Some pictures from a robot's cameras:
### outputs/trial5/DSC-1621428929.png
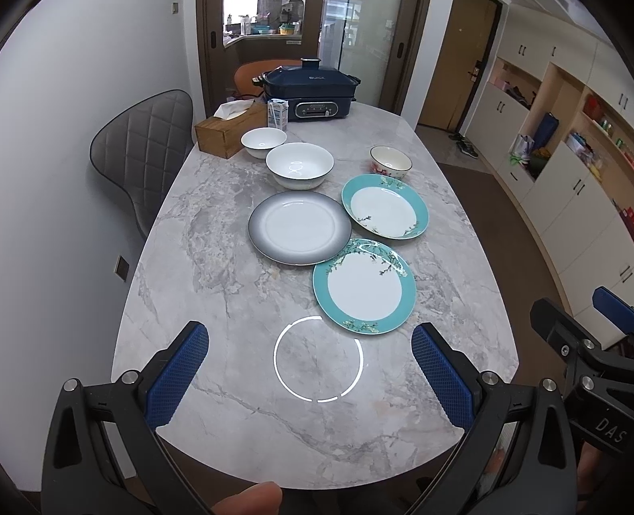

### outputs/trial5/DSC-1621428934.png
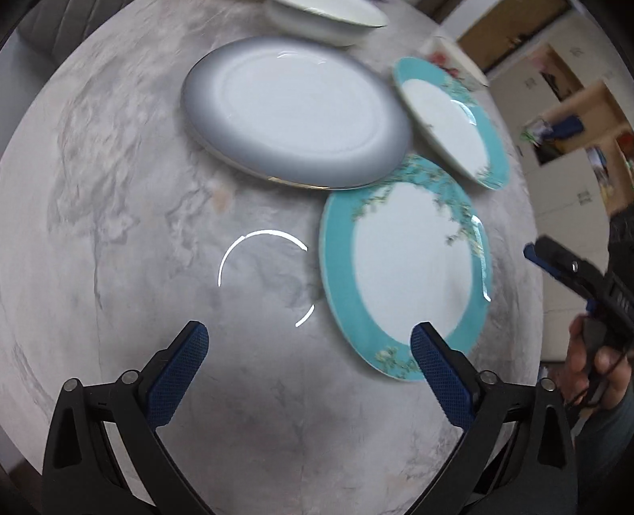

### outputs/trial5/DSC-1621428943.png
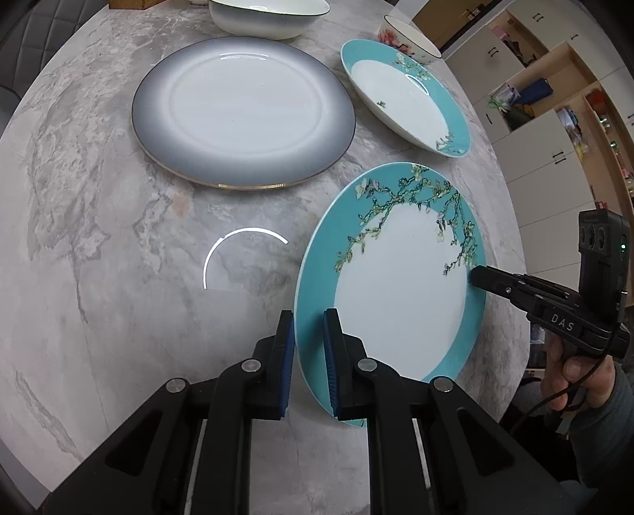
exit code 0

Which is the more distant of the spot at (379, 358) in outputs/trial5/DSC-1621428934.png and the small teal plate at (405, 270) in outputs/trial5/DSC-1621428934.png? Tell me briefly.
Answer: The more distant is the small teal plate at (405, 270) in outputs/trial5/DSC-1621428934.png.
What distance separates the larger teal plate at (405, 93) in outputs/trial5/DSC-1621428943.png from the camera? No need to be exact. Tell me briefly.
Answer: Maybe 28 centimeters.
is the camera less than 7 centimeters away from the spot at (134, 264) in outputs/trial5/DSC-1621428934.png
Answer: No.
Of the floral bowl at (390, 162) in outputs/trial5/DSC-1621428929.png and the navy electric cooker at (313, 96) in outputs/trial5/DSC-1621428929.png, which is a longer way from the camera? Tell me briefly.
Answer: Probably the navy electric cooker.
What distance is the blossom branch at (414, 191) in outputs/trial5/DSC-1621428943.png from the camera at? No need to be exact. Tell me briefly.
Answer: About 16 centimeters from the camera.
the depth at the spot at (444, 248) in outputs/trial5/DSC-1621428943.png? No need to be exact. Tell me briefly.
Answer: 18 centimeters, roughly.
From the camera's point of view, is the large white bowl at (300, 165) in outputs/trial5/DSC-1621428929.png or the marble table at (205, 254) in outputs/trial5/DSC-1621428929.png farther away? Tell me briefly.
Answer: The large white bowl.
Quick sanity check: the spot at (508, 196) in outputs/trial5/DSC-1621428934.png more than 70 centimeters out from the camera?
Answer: No.
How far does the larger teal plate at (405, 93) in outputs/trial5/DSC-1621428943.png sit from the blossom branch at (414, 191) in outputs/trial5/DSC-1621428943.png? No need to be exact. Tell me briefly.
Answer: Close to 22 centimeters.
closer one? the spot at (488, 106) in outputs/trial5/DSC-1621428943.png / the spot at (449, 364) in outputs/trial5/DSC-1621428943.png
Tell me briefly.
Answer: It looks like the spot at (449, 364) in outputs/trial5/DSC-1621428943.png is nearer.
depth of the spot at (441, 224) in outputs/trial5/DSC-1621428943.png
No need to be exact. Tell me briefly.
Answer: About 18 centimeters from the camera.
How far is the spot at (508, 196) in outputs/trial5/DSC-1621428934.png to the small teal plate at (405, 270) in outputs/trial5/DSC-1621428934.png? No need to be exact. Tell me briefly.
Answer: 26 centimeters or so.
